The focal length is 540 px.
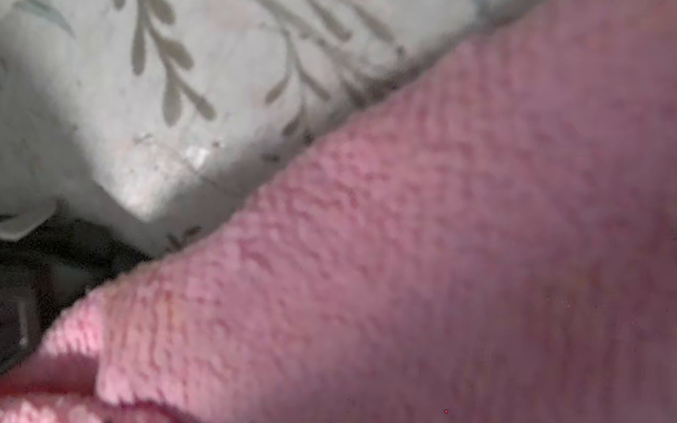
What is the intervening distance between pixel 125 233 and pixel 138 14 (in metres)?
0.034

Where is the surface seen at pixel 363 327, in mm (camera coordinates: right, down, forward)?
(2, 13, 73)

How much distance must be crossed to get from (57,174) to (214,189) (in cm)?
2.8

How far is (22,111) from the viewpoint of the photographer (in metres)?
0.080

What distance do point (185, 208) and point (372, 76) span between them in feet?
0.110

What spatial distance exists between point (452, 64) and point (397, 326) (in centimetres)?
3.0

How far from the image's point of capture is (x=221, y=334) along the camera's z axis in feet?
0.235

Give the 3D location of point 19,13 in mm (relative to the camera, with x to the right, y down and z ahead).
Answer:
(-48, -29, 74)

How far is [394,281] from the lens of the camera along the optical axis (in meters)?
0.072

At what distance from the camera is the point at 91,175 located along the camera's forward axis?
84 mm

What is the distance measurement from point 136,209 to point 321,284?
3.5cm

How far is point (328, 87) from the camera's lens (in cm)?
7.8

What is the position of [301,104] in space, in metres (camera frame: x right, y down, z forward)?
(-0.006, -0.014, 0.079)

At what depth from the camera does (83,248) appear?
0.275ft

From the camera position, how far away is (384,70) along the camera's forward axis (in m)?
0.077

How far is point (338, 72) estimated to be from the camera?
0.077 metres

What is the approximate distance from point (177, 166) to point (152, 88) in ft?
0.040

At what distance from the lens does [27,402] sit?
0.071 m
